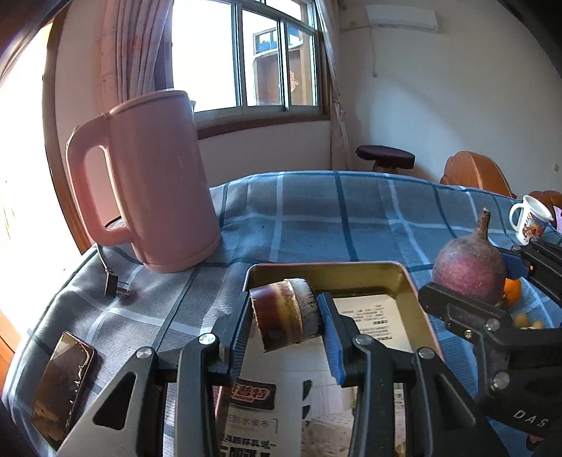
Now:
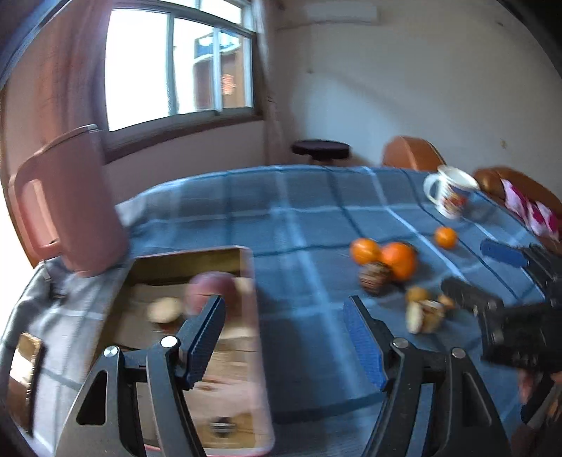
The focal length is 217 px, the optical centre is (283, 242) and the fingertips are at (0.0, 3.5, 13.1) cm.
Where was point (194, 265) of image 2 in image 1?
[336, 277]
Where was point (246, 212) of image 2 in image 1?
[360, 218]
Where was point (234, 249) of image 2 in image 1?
[389, 265]
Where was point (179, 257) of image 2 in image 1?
[324, 267]
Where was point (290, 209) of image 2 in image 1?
[404, 222]
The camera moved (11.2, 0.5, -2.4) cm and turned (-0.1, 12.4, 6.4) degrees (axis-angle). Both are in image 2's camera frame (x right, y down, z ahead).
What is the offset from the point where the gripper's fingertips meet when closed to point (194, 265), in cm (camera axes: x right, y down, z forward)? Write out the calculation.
Match in image 1: (336, 277)
Lens distortion: too large to triangulate
Depth ≈ 23.6 cm
Right of the camera ≈ -10.4 cm
Down from the camera ≈ 2.7 cm
From the fingertips = (right, down, depth) − fingertips = (-10.4, 2.7, 23.6) − (0.0, 3.5, 13.1) = (-10.4, -0.8, 10.5) cm
Between the fingers? no
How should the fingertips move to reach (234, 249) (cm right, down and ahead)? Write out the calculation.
Match in image 1: (389, 265)
Lens distortion: too large to triangulate
Depth ≈ 23.0 cm
Right of the camera = (x − centre x) × depth / focal length = (234 − 283) × 23.0 / 217 = -5.2 cm
Down from the camera = (y − centre y) × depth / focal length = (249 − 242) × 23.0 / 217 = 0.7 cm
From the fingertips = (right, down, depth) − fingertips = (-5.2, 0.7, 23.0) − (0.0, 3.5, 13.1) = (-5.2, -2.8, 9.9) cm
Between the fingers? no
